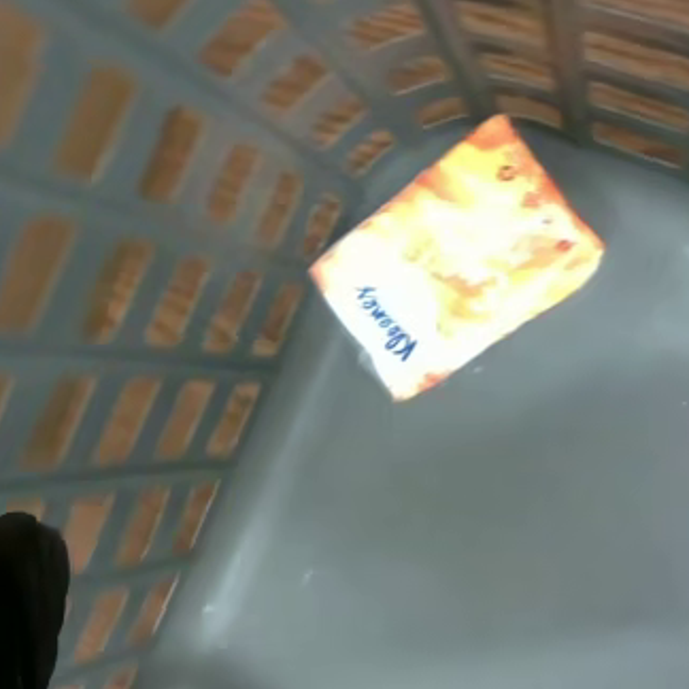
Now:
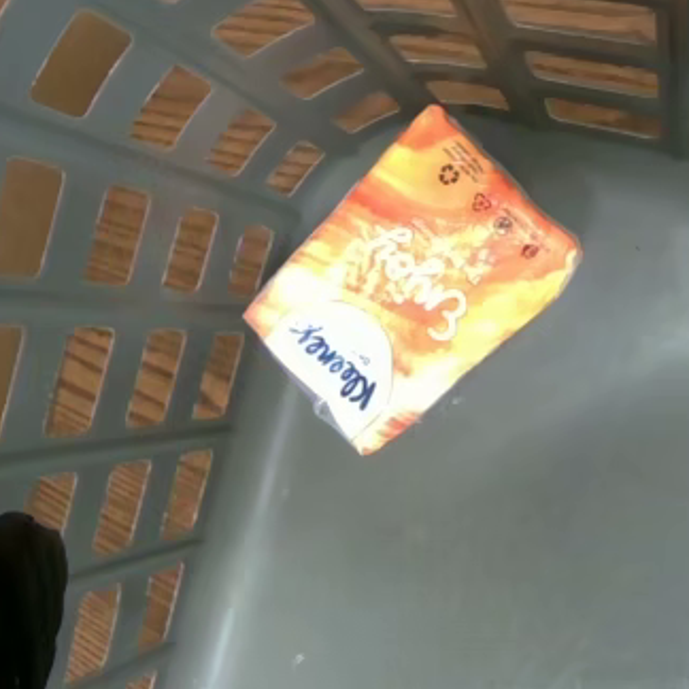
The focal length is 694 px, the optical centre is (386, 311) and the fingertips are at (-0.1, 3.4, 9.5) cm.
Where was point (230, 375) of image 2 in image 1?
[282, 323]
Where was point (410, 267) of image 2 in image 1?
[462, 246]
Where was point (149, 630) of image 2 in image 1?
[184, 535]
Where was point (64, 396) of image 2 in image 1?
[163, 311]
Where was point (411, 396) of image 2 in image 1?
[447, 356]
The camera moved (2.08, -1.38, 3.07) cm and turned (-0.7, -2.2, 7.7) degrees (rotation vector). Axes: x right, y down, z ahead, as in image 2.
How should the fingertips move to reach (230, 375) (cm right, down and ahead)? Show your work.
Match in image 1: (282, 323)
Lens distortion: small
Without the rotation = (282, 323) rotated by (0.7, 2.2, -7.7) degrees = (311, 326)
Parallax in x = 311 - 230 = 81 px
Pixels from centre = 311 - 386 = -75 px
Depth = (focal length * move right - pixels from centre * move ahead) / parallax = (694 * 2.08 - (-75) * 3.07) / 81 = (1443.52 - (-230.25)) / 81 = 1673.77 / 81 = 20.7 cm
Right of the camera = (x - centre x) * depth / focal length = (230 - 386) * 20.7 / 694 = -4.7 cm
Down from the camera = (y - centre y) * depth / focal length = (375 - 311) * 20.7 / 694 = 1.9 cm
From the fingertips = (right, down, depth) - fingertips = (-4.7, 1.9, 20.7) - (-0.1, 3.4, 9.5) = (-4.6, -1.5, 11.2) cm
Between the fingers? no
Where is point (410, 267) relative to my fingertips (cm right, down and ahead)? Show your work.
Match in image 1: (462, 246)
Lens distortion: small
Without the rotation = (462, 246) rotated by (0.7, 2.2, -7.7) degrees = (479, 226)
Parallax in x = 479 - 410 = 69 px
Pixels from centre = 479 - 386 = 93 px
Depth = (focal length * move right - pixels from centre * move ahead) / parallax = (694 * 2.08 - 93 * 3.07) / 69 = (1443.52 - 285.51) / 69 = 1158.01 / 69 = 16.8 cm
Right of the camera = (x - centre x) * depth / focal length = (410 - 386) * 16.8 / 694 = 0.6 cm
Down from the camera = (y - centre y) * depth / focal length = (267 - 311) * 16.8 / 694 = -1.1 cm
From the fingertips = (right, down, depth) - fingertips = (0.6, -1.1, 16.8) - (-0.1, 3.4, 9.5) = (0.7, -4.5, 7.3) cm
Between the fingers? no
